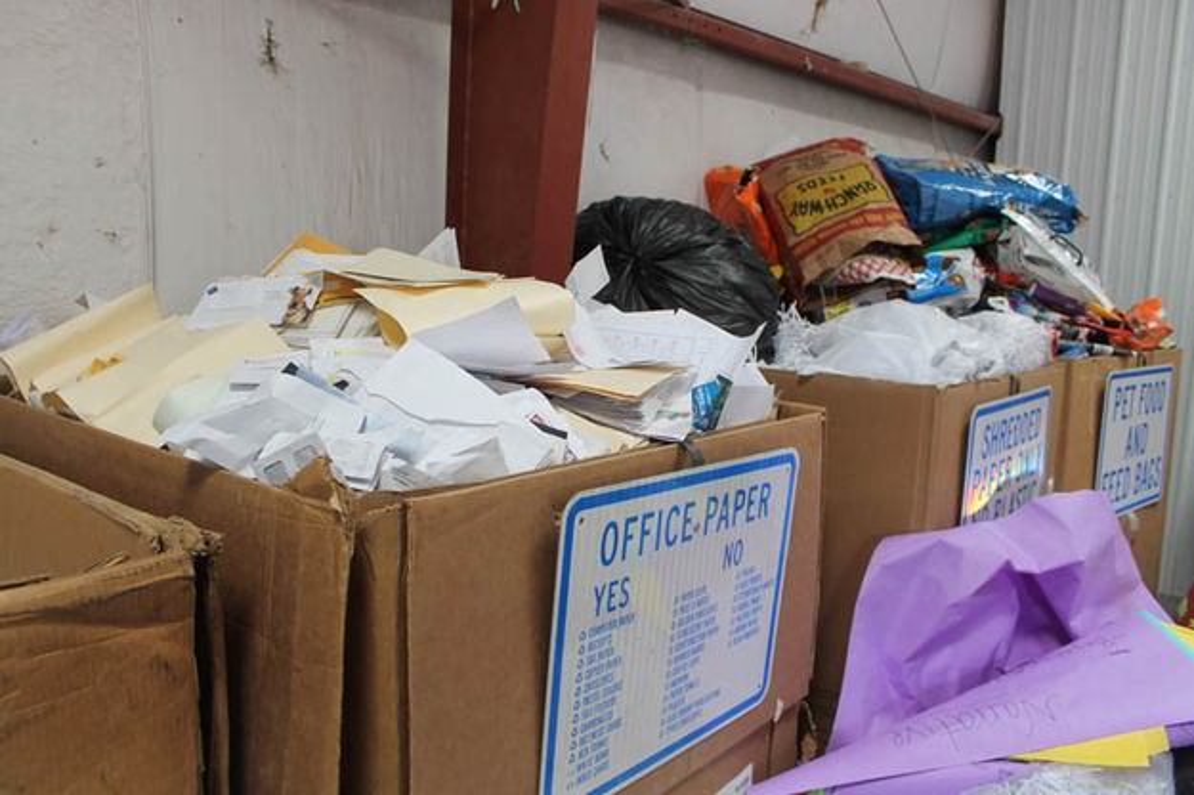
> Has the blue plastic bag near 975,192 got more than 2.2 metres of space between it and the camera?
Yes.
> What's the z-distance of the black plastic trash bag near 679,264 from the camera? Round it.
2.6 metres.
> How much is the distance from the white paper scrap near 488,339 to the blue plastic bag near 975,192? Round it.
2.1 metres.
